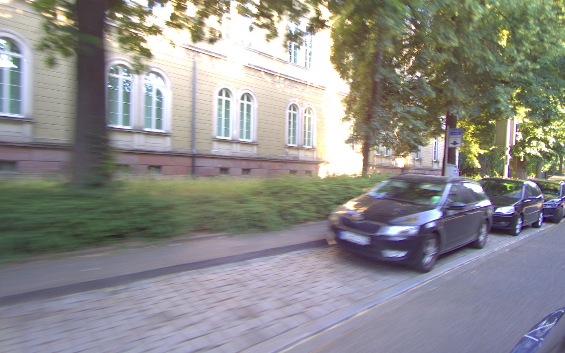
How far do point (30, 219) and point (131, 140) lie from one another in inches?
547

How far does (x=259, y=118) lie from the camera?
74.0 ft

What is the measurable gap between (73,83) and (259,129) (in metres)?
17.5

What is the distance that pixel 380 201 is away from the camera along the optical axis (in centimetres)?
558

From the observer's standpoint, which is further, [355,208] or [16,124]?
[16,124]

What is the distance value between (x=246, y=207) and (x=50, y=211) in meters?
3.19

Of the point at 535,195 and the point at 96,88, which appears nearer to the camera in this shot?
the point at 96,88

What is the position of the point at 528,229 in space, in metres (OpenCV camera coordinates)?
(7.17, 1.48, 9.40)

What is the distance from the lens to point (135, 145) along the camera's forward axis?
664 inches

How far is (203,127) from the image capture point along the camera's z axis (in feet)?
64.4

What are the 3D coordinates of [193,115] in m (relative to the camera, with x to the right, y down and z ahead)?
(-5.33, -3.53, 19.02)

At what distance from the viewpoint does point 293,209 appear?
277 inches

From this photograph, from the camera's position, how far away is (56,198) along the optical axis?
4.36 m

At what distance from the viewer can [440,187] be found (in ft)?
19.4

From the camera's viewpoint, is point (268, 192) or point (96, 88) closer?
point (96, 88)

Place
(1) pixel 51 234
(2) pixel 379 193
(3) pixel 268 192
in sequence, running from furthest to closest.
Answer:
(3) pixel 268 192, (2) pixel 379 193, (1) pixel 51 234

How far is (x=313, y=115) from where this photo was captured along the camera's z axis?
87.1 feet

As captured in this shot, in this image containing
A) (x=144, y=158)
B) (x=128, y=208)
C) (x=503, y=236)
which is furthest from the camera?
(x=144, y=158)

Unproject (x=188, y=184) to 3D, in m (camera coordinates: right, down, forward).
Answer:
(-4.16, 0.36, 14.06)

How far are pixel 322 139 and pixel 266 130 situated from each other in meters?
6.11

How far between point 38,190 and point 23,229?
860 mm

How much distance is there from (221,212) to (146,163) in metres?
12.6

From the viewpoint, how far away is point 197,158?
759 inches
